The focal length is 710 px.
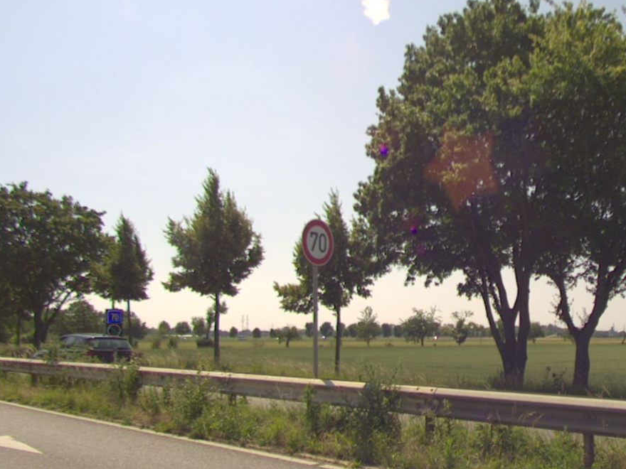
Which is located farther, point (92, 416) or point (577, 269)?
point (577, 269)

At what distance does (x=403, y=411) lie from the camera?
764 cm

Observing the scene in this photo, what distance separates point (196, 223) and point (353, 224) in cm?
1457

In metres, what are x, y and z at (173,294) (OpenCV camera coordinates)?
(-7.43, 3.25, 40.56)

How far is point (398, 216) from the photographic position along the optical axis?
25558 millimetres

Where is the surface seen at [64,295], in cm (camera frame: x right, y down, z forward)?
(-1733, 444, 5422)

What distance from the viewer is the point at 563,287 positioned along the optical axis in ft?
67.9

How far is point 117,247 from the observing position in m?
49.8

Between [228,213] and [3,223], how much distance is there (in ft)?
65.9

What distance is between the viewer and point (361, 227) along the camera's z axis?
27613 mm

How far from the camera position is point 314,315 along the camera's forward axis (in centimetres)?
3289

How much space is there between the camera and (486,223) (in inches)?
874

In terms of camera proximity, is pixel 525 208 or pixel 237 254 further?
pixel 237 254

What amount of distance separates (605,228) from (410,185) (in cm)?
630

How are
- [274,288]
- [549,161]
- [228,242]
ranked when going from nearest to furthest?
[549,161] < [274,288] < [228,242]

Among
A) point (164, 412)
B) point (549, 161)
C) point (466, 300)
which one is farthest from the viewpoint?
point (466, 300)

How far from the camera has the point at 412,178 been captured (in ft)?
71.5

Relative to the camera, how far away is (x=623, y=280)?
20.7m

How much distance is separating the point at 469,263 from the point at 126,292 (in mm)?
29387

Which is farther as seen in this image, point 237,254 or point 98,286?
point 98,286

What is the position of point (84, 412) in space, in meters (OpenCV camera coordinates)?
(-3.82, 2.97, 12.70)

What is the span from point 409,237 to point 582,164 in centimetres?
817

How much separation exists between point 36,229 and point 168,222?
1573 centimetres
